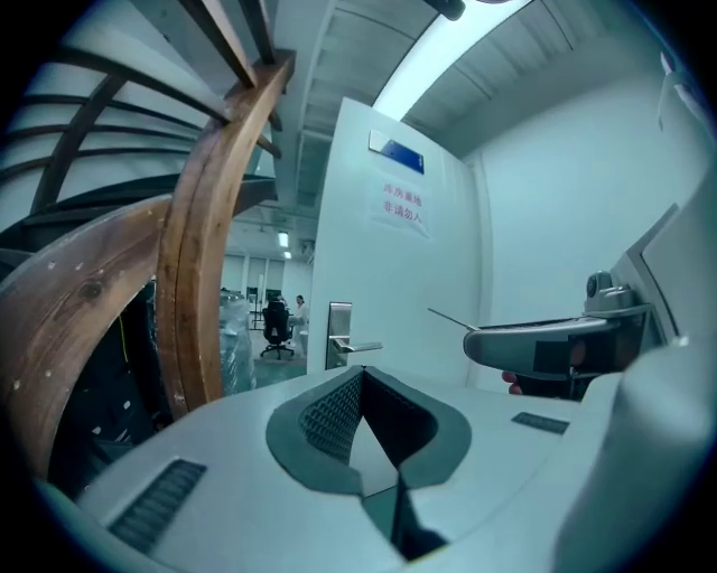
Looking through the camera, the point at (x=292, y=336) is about 352.3 cm away.
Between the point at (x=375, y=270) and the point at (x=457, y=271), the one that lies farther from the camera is the point at (x=457, y=271).
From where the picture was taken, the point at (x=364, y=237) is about 52.7 cm away.
